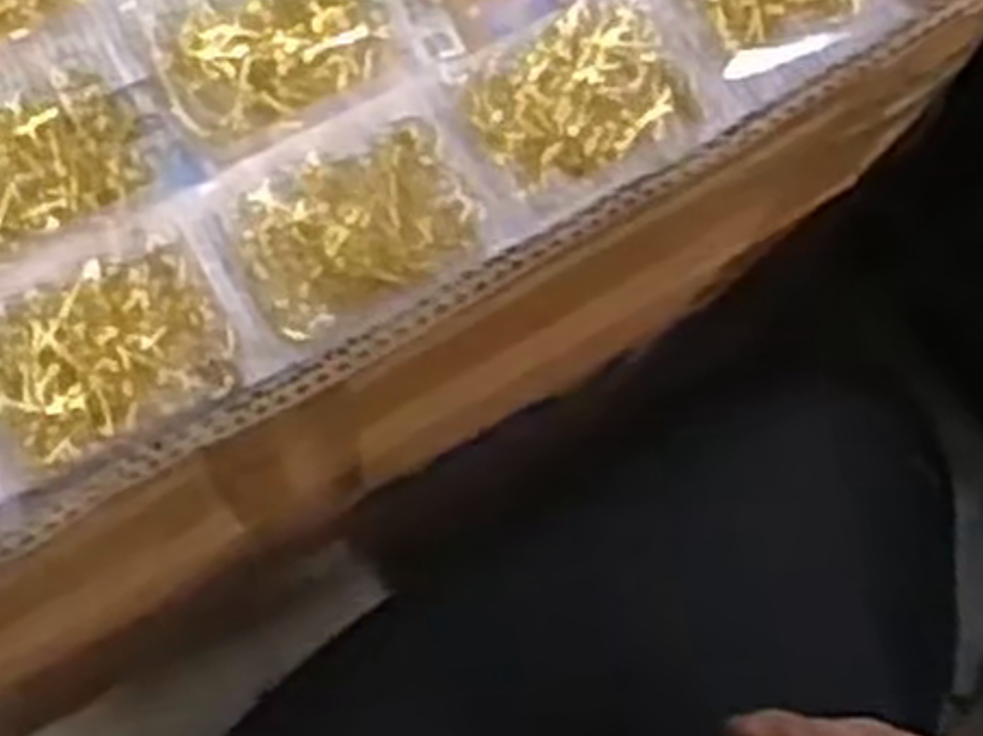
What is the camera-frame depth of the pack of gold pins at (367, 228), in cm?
48.4
